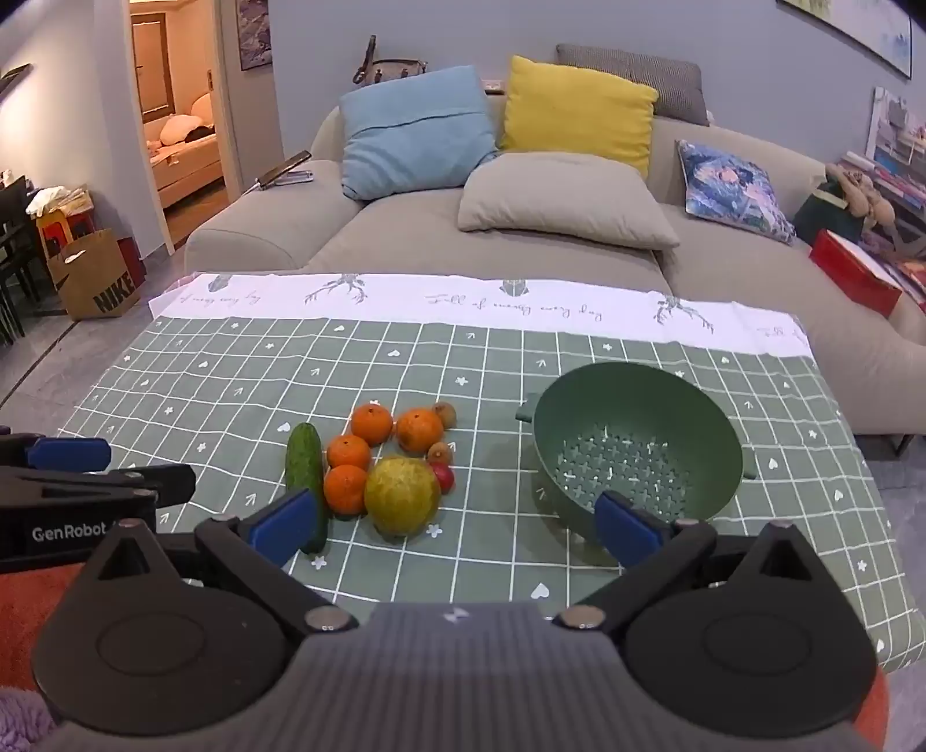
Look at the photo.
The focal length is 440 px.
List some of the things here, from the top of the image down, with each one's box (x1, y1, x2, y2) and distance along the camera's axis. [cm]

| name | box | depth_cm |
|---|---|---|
| yellow pillow | [501, 56, 659, 178] | 100.9 |
| blue pillow | [340, 66, 497, 201] | 103.6 |
| beige sofa | [186, 110, 926, 434] | 81.7 |
| beige pillow | [160, 115, 204, 146] | 324.6 |
| blue floral pillow | [678, 140, 795, 244] | 91.1 |
| beige pillow | [458, 152, 679, 250] | 80.2 |
| green colander | [516, 362, 756, 541] | 43.8 |
| small brown fruit | [433, 401, 457, 429] | 45.6 |
| green cucumber | [285, 423, 329, 554] | 39.0 |
| small brown fruit | [427, 441, 453, 466] | 41.7 |
| yellow round fruit | [364, 457, 440, 536] | 33.8 |
| small red fruit | [429, 462, 455, 495] | 39.8 |

